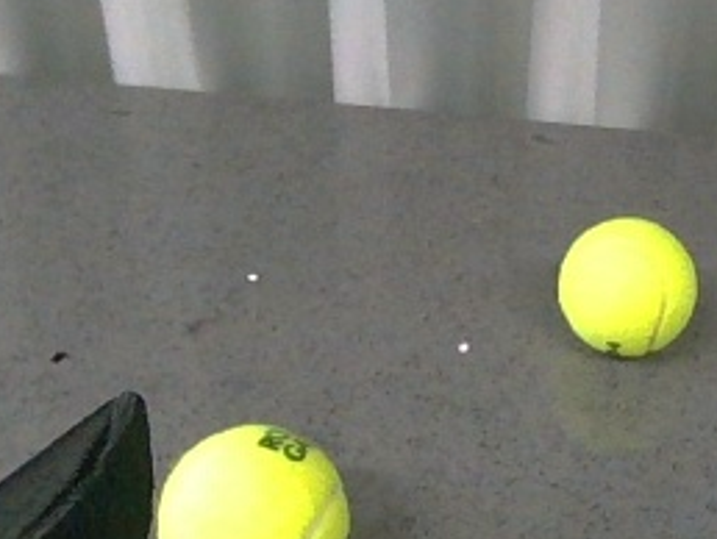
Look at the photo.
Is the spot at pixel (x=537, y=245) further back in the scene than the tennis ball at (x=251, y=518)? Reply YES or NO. YES
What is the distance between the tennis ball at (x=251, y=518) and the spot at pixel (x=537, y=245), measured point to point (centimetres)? approx 28.5 cm
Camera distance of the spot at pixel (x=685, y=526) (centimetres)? 44.8 cm.
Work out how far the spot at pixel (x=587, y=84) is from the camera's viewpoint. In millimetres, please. It's roughly 723 mm from the lens.
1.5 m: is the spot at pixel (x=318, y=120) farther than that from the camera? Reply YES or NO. NO
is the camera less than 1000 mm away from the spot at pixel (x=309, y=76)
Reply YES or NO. YES
